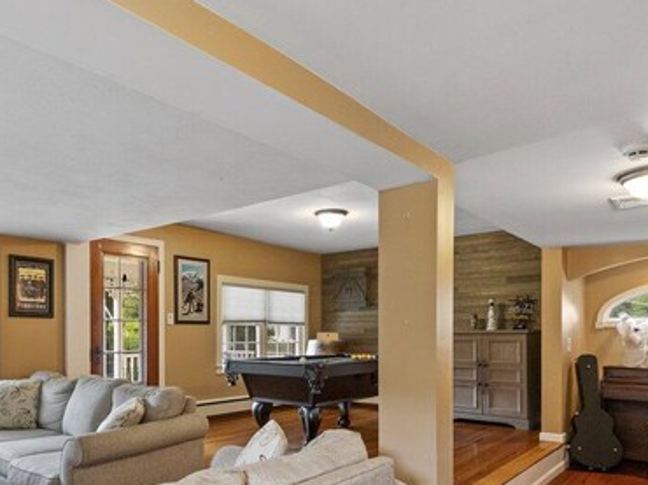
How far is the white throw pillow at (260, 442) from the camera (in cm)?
220.4
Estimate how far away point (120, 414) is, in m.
3.250
